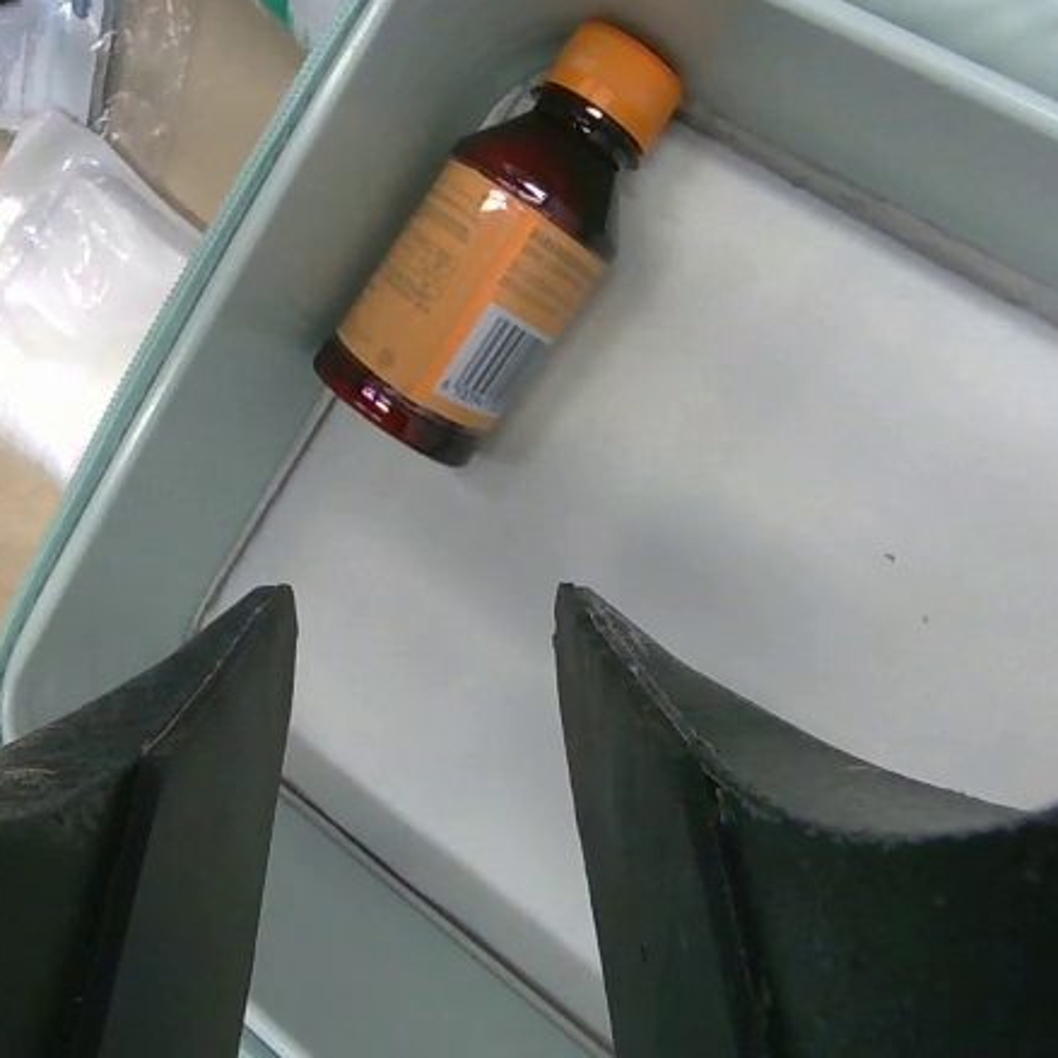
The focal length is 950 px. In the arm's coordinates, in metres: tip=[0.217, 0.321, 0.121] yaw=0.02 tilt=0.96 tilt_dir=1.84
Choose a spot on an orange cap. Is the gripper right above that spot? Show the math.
Orange cap: at (615, 80)
Where the gripper would land: (549, 581)
Offset right in the image ≈ 0.023 m
Offset up in the image ≈ 0.109 m
Image right, in the arm's axes = (cos(yaw), sin(yaw)) = (cos(0.02), sin(0.02)) = (1.000, 0.020)
Image up, in the arm's axes = (-sin(yaw), cos(yaw)) = (-0.020, 1.000)
Move = offset right * image right + offset up * image up = 0.023 * (1.000, 0.020) + 0.109 * (-0.020, 1.000) = (0.021, 0.109) m
New position = tip + move = (0.217, 0.321) + (0.021, 0.109) = (0.238, 0.430) m
Length of the move = sqrt(0.021^2 + 0.109^2) = 0.111 m
Lined up (within 0.02 m)? 0.111 >= 0.02, so no
